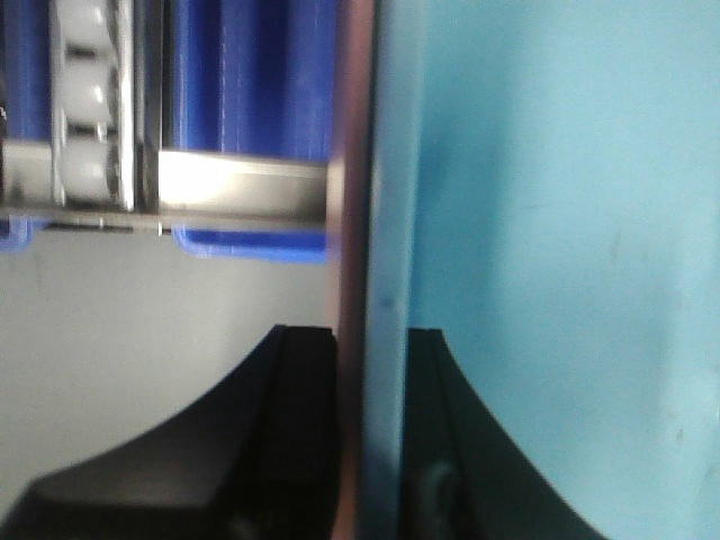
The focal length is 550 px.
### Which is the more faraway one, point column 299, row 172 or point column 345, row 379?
point column 299, row 172

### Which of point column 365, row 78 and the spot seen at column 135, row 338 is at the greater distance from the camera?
the spot seen at column 135, row 338

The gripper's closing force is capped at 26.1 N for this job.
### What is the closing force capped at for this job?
26.1 N

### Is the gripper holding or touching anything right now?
The edge of a light blue panel

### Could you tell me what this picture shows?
A dark gripper is at the edge of a light blue panel, with a blue and metallic structure holding rounded white parts on the left and a plain grey surface below it.

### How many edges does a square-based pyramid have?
Eight edges

